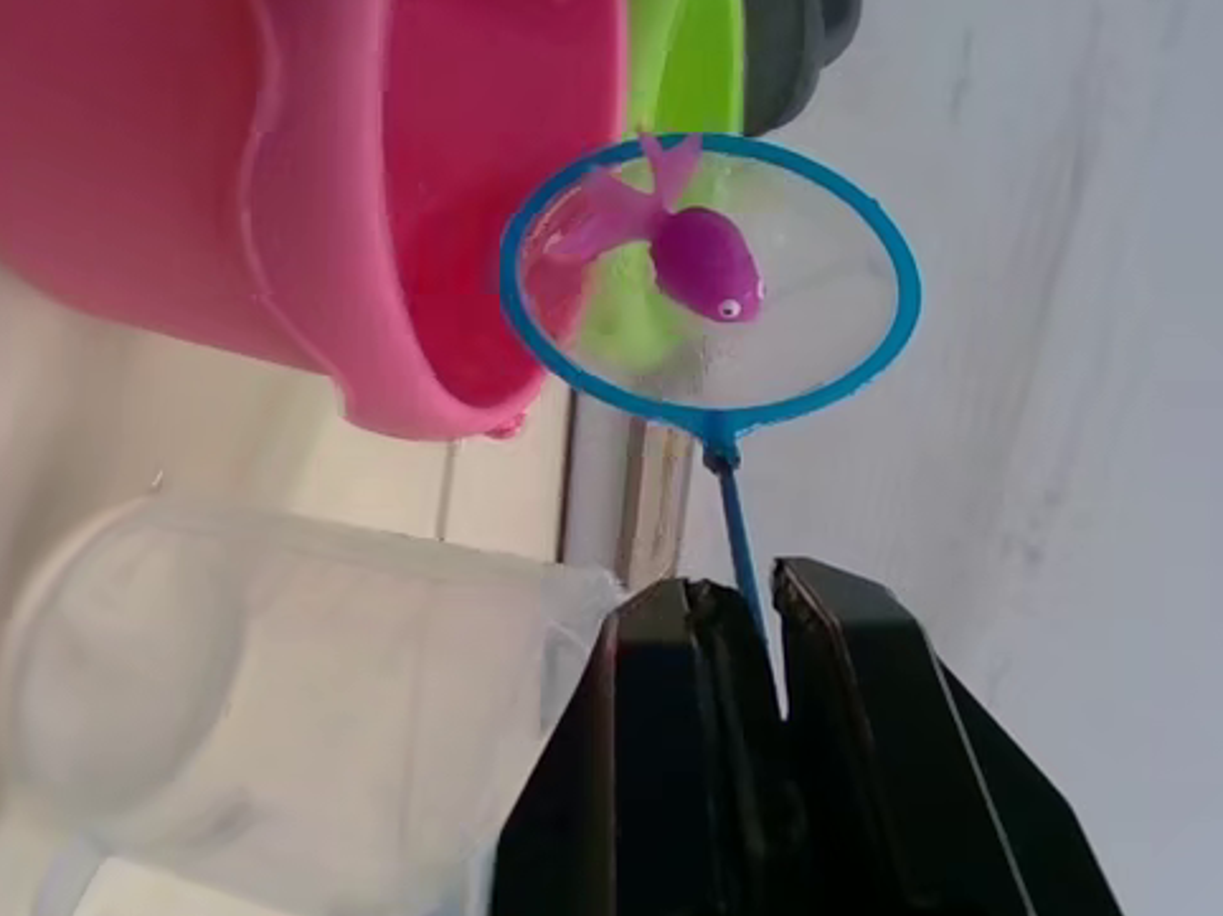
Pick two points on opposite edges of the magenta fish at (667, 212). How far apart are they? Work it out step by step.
True size ≈ 3.1 cm
Opposite edges: (585, 179), (747, 245)
Size in the image = √((747 − 585)² + (245 − 179)²) = 175 px
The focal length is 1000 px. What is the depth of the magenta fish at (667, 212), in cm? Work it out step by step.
Depth = focal length × true size / size in the image = 1000 × 3.1 / 175 = 17.7 cm
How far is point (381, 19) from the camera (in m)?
0.148
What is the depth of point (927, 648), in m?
0.072
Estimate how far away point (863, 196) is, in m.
0.192
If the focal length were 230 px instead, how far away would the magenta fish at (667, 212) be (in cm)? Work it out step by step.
Depth = focal length × true size / size in the image = 230 × 3.1 / 175 = 4.1 cm
